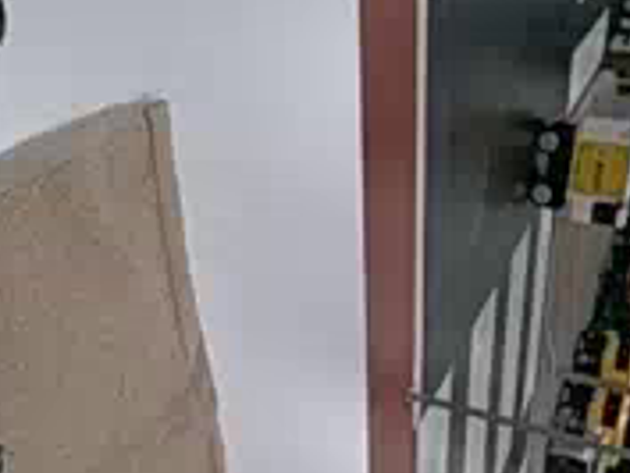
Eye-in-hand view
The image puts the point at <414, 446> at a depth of 13.4 ft.
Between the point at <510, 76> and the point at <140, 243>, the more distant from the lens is the point at <510, 76>.
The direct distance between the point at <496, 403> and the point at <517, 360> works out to 2.0 ft.
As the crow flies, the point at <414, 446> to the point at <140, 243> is 13.1 ft.
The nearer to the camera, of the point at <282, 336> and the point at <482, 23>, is the point at <282, 336>.
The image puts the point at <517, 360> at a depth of 20.3 ft.
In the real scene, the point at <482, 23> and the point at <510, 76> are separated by 2.5 ft, point to point.
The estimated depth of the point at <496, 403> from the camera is 18.8 ft.
